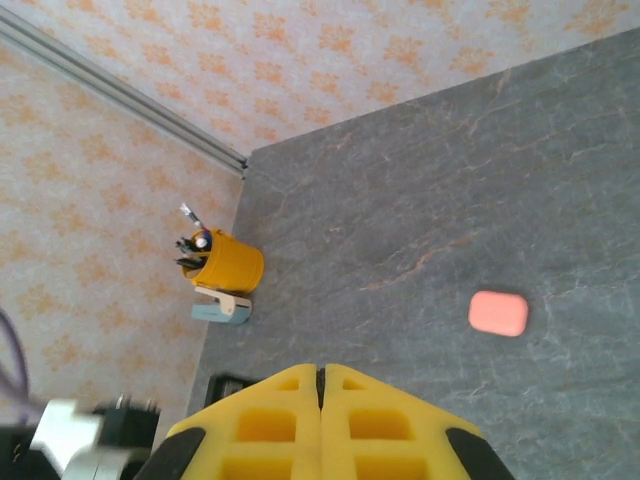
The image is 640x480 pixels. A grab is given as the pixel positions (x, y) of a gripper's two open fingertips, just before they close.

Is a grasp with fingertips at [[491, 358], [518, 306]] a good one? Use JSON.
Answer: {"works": false, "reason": "finger_hits_object"}

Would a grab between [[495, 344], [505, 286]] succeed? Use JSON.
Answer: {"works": true}

